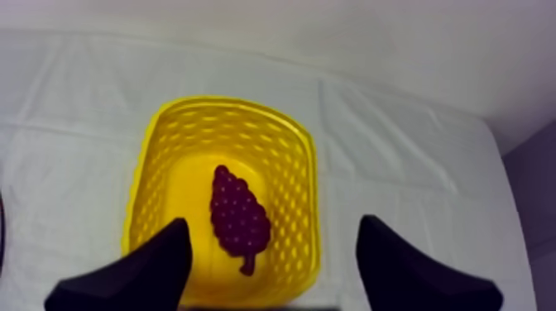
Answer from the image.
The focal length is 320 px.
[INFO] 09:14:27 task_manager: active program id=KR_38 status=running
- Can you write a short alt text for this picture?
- A purple bunch of grapes lies in a yellow basket on a pale cloth, seen between two dark gripper fingers.
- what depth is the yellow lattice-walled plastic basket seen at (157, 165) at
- 32.0 centimeters
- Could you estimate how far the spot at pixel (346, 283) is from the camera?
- 37.7 centimeters
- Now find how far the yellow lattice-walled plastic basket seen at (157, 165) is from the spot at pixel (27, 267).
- 20.7 centimeters
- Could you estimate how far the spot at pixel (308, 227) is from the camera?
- 30.7 centimeters
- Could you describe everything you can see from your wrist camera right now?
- I see a yellow plastic basket with a dimpled, woven-look wall, holding a dark purple toy-like bunch of grapes with a short stem. It sits on a surface covered with a pale, creased cloth, with a plain light wall behind it. Two dark gripper fingers reach in from the bottom of the view.
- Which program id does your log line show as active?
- KR_38
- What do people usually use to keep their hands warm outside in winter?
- Gloves or mittens
